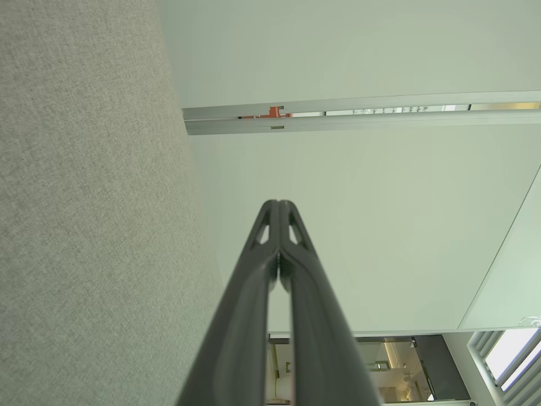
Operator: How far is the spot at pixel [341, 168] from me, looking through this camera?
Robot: roughly 793 millimetres
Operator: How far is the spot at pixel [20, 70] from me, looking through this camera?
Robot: roughly 142 millimetres
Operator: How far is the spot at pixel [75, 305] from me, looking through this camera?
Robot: roughly 183 millimetres
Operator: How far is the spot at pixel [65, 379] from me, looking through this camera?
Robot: roughly 174 millimetres
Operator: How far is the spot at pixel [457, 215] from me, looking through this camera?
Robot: roughly 885 millimetres
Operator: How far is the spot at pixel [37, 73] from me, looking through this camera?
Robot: roughly 153 millimetres
